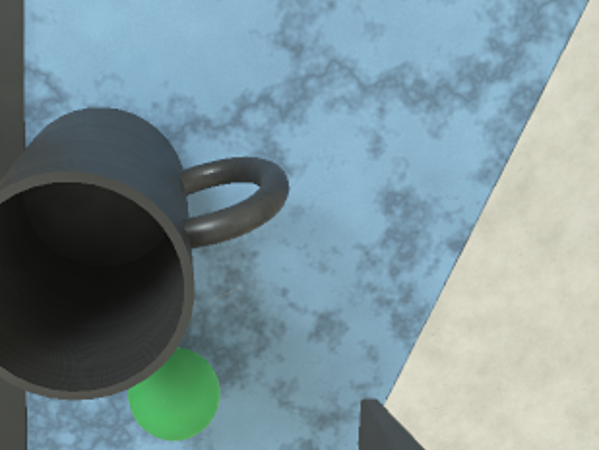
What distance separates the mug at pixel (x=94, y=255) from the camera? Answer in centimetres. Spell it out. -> Thirty-four centimetres.
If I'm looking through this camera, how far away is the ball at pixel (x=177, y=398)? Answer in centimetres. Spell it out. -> Thirty-three centimetres.
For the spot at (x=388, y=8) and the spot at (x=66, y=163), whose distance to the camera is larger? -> The spot at (x=388, y=8).
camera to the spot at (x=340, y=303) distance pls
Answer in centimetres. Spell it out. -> Thirty-seven centimetres.
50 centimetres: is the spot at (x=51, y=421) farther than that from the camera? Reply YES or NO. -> NO.
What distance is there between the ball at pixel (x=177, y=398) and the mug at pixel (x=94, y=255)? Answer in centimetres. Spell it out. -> Seven centimetres.
